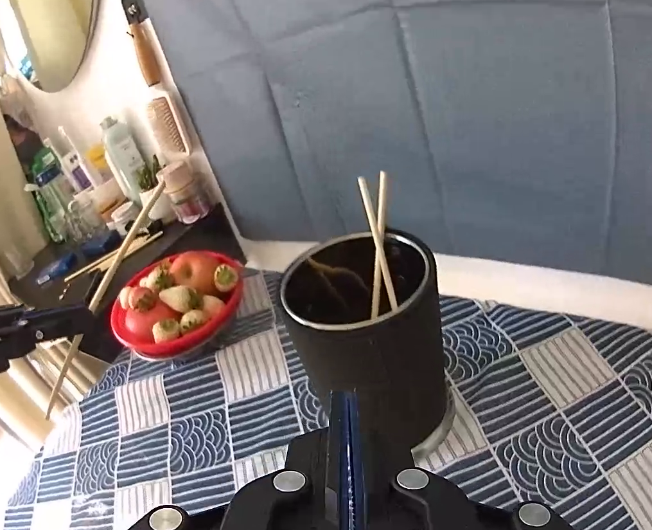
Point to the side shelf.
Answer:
[193, 242]

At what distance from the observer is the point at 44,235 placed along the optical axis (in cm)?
92.5

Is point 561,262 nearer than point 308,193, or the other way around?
point 561,262

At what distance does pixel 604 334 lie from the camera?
330 mm

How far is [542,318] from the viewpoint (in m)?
0.371

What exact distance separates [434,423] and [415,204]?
0.900ft

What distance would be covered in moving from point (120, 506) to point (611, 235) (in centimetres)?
60.1

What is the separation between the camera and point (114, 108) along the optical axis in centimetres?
66.3

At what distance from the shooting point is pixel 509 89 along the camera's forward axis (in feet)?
1.072

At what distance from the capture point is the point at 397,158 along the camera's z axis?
449 millimetres

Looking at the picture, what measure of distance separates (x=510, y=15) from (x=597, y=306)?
317 millimetres

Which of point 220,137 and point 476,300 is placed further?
point 220,137

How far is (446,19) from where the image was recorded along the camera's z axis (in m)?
0.316

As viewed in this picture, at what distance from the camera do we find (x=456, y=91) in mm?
359

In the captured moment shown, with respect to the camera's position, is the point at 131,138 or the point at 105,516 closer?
the point at 105,516

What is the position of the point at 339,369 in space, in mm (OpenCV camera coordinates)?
(8, 65, 240)

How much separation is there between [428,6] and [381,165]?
204 millimetres

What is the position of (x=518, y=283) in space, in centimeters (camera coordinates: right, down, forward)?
(22.6, 1.9, 42.7)
